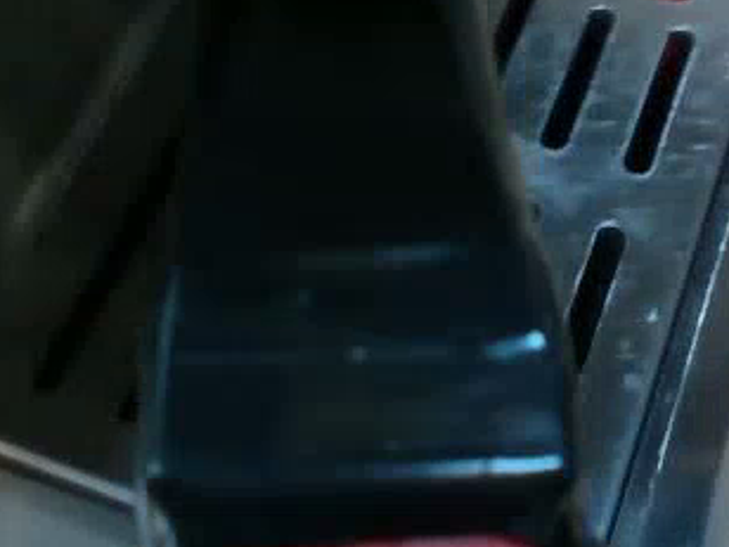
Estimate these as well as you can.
Prompt: So how far away from us is the handle at (344, 155) in this picture (cm)?
Response: 9.9cm.

Prompt: Say the depth of pixel (403, 474). [cm]
Response: 8.6cm.

Prompt: In this picture, how far from the camera is pixel (46, 301) (cm)?
Response: 25.2cm.

Prompt: Pixel (715, 190) is less than 20cm from camera, true? Return a boolean.
Response: False

